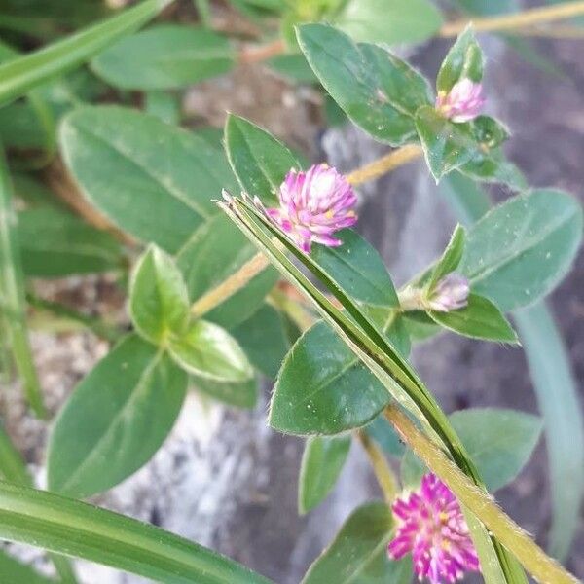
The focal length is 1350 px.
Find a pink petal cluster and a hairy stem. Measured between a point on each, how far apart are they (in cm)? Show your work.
Pink petal cluster: pixel (314, 206), depth ≈ 23.0 cm
Hairy stem: pixel (230, 285), depth ≈ 27.0 cm
Offset across the image ≈ 2.1 cm
Depth offset = 27.0 − 23.0 = 4.0 cm
Distance = √(offset across the image² + depth offset²) = √(2.1² + 4.0²) = 4.5 cm
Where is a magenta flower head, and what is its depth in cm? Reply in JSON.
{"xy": [433, 533], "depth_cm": 24.5}
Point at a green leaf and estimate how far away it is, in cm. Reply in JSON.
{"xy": [377, 365], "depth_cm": 21.6}
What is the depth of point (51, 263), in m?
0.361
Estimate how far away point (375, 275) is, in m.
0.243
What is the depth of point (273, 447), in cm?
39.2
